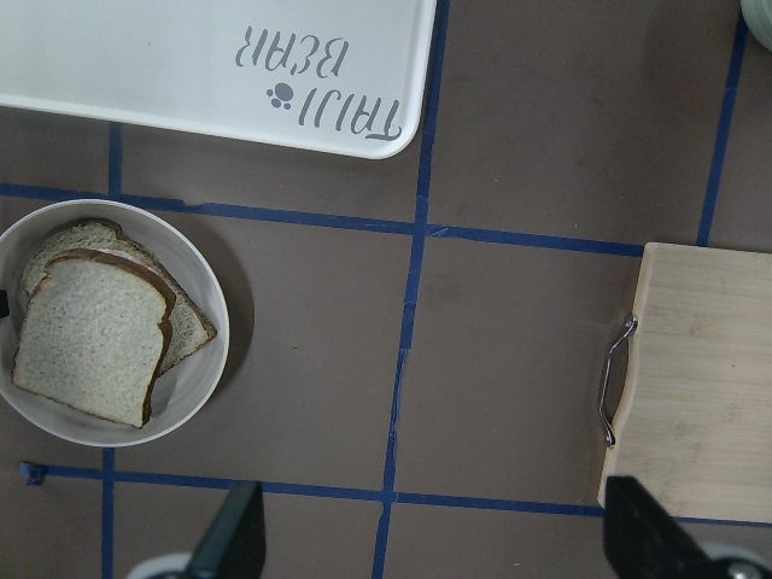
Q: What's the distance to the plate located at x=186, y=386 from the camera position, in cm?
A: 47.0 cm
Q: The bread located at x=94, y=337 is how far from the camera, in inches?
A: 17.0 in
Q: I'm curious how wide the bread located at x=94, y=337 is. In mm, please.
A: 109 mm
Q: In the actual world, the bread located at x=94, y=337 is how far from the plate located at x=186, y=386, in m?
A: 0.082 m
